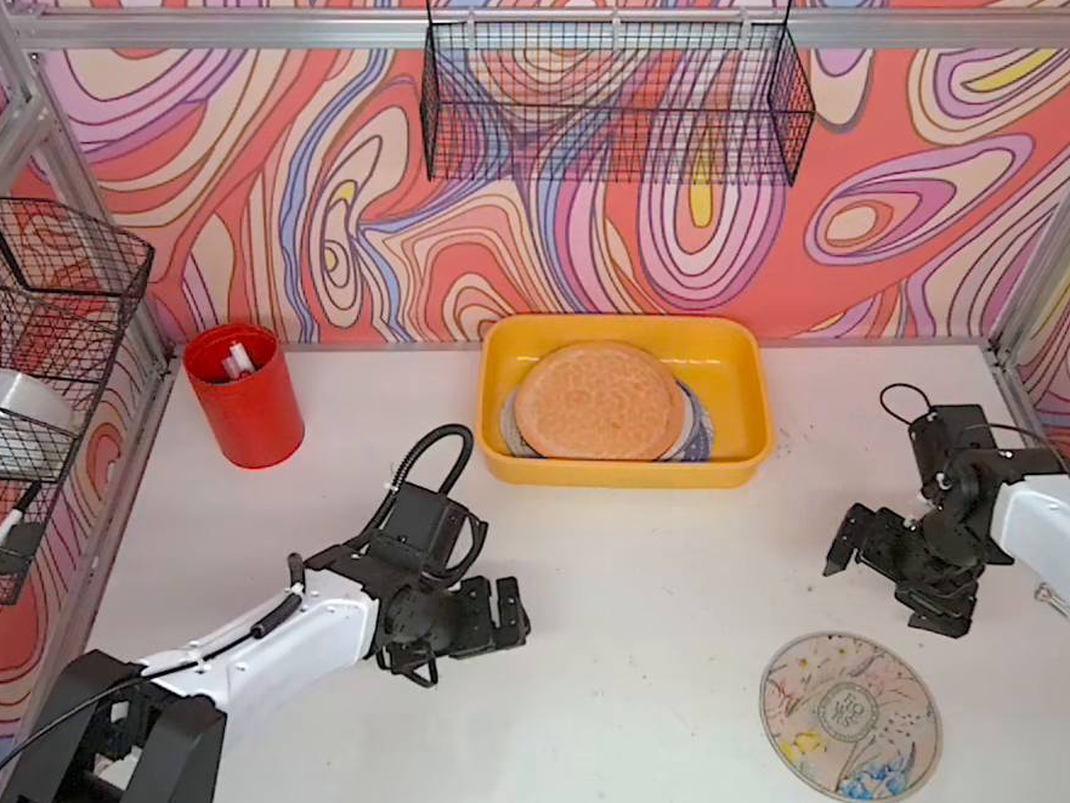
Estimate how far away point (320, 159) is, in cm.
105.4
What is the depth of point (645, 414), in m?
1.11
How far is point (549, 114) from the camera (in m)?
1.02
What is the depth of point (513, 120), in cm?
102.2
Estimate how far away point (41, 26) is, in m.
0.89
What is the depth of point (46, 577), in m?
1.00
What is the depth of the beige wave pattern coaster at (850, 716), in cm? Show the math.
Edge pixels: (850, 634), (850, 799)
Real size: about 16.9 cm
Size in pixels = 799 - 634 = 165 px
Focal length: about 890 px
Distance = focal length * real size / size in pixels = 890 * 16.9 / 165 = 91.2 cm
